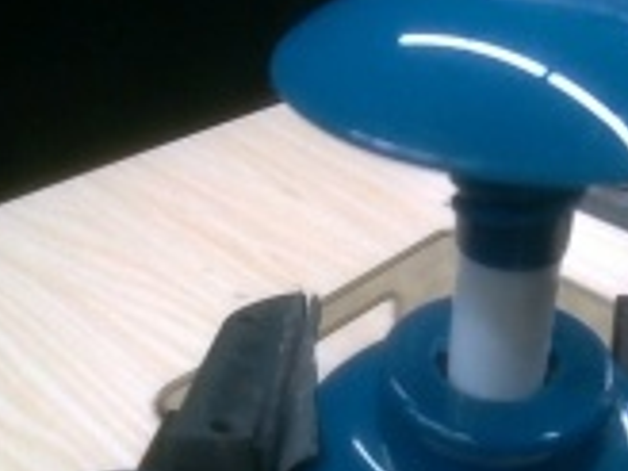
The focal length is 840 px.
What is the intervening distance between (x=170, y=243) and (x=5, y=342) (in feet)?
0.37

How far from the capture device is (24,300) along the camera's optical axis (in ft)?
1.50

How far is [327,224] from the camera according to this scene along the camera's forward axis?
1.677ft

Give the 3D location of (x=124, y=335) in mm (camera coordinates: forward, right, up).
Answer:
(427, -95, -51)

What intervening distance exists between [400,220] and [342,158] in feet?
0.29

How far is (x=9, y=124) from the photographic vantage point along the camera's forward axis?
1.10 m

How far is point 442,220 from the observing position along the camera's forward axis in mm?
514

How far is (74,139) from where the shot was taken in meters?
1.20

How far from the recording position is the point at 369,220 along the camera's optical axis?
515 mm

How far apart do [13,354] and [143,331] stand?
63 mm

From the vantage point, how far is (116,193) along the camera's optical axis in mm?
554

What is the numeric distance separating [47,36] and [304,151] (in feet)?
2.12

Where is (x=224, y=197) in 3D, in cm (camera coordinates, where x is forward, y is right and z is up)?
(54.3, -5.6, 2.4)

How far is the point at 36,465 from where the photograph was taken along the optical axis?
1.165ft

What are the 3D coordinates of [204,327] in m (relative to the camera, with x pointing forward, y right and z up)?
(0.429, -0.055, -0.047)

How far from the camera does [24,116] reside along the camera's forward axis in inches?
43.93
